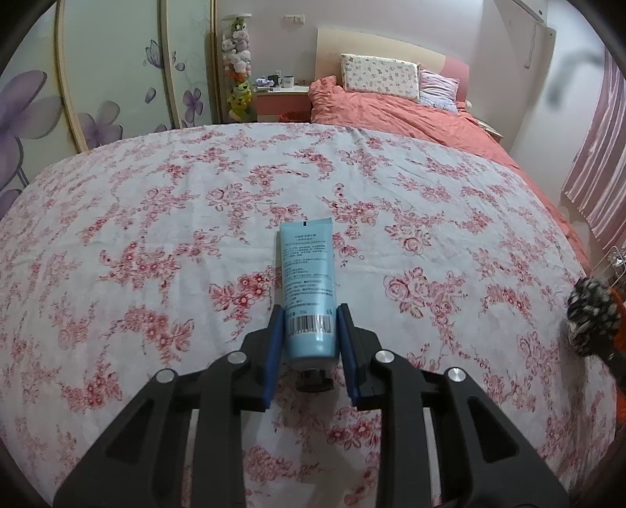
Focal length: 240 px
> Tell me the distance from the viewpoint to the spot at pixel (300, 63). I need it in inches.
62.2 inches
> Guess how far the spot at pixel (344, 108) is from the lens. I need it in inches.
44.9 inches
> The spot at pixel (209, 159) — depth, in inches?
9.6 inches
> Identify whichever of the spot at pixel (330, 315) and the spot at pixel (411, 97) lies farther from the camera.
the spot at pixel (411, 97)
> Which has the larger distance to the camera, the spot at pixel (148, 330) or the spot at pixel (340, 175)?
the spot at pixel (340, 175)
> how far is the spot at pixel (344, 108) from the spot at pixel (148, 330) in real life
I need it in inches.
53.7 inches
